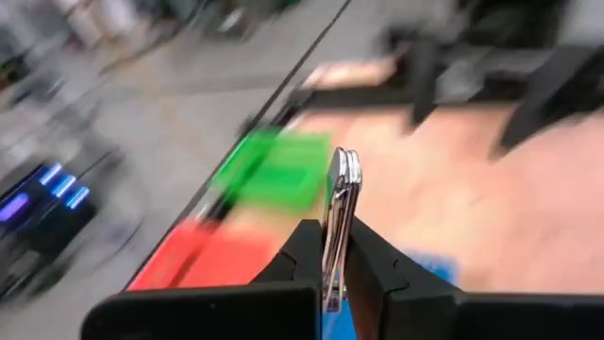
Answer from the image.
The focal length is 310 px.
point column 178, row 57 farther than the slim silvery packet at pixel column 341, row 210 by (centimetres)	419.8
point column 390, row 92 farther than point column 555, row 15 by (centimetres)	34.5
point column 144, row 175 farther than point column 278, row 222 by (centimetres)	188.4
